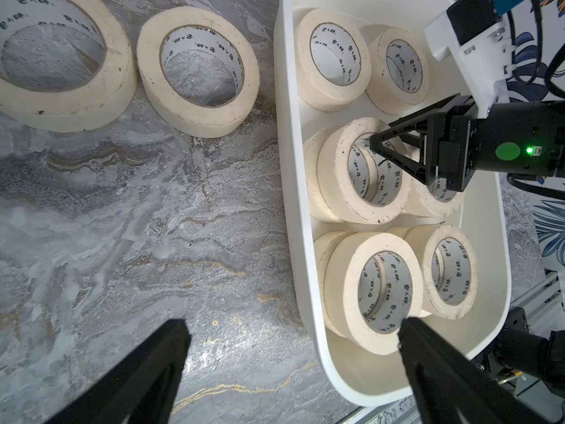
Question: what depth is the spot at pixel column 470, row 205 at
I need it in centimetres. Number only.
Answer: 35.6

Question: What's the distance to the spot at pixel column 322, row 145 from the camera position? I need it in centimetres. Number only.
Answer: 26.8

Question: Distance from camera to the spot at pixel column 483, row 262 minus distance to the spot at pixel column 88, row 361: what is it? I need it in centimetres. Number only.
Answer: 12.3

